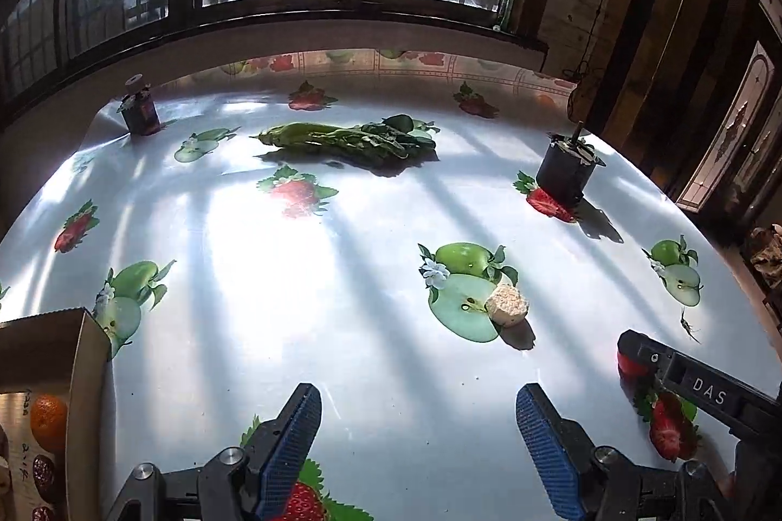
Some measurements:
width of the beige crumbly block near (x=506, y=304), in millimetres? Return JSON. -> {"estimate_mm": 27}
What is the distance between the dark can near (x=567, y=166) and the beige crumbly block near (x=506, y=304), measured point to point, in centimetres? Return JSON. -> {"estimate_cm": 20.2}
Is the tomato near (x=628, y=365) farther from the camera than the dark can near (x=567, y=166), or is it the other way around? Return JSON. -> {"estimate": "dark can"}
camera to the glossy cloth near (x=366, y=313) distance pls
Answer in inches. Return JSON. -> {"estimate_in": 8.1}
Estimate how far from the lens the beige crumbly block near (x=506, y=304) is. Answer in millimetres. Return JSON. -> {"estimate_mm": 210}
